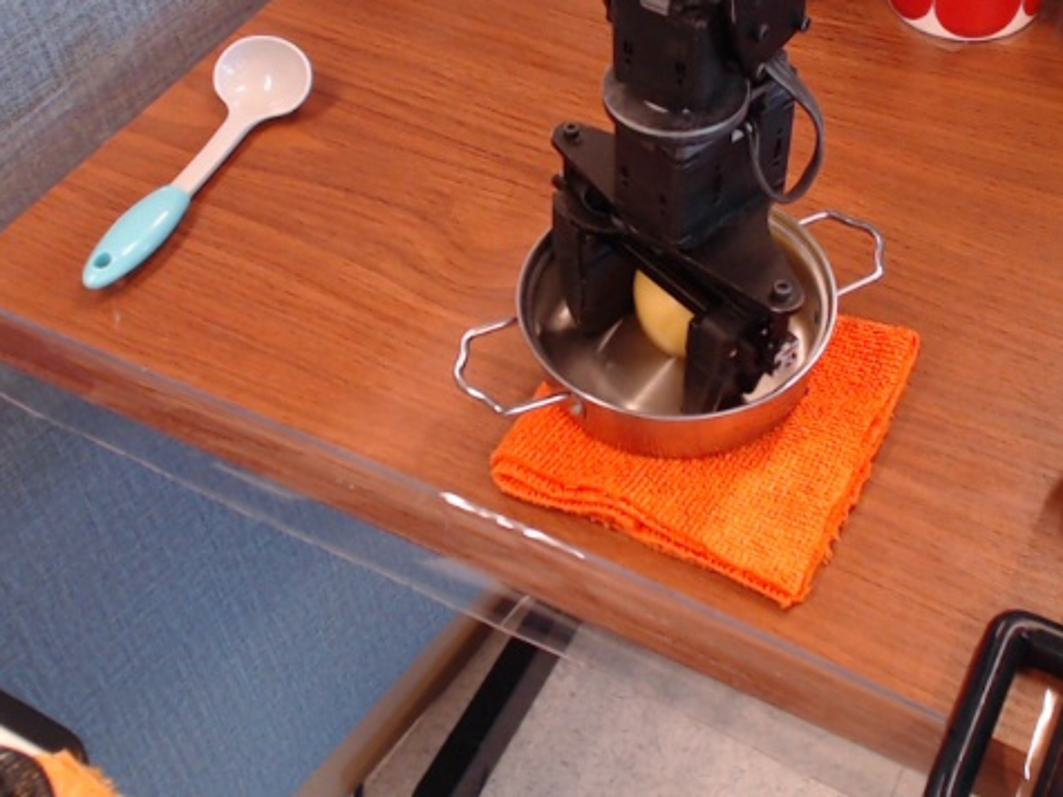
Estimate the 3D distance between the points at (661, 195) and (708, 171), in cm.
1.5
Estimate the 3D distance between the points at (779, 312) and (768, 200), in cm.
4.5
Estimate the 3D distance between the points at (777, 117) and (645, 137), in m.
0.046
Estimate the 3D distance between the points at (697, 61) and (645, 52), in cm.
1.6
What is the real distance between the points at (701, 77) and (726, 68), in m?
0.011
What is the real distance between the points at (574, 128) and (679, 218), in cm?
6.2
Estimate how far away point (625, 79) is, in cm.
36.1
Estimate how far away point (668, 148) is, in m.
0.364
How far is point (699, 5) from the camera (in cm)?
33.5
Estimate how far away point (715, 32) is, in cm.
34.1
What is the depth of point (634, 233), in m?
0.393
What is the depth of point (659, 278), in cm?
41.3
